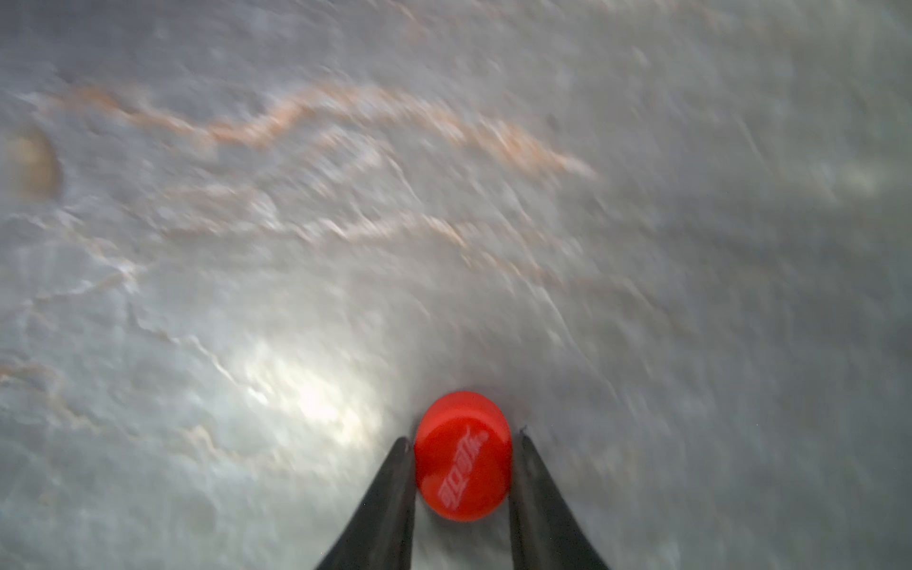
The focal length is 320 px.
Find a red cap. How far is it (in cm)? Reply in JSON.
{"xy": [463, 444], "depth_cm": 8.7}
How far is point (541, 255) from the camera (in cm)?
10.0
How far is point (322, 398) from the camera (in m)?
0.10
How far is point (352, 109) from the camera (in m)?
0.10
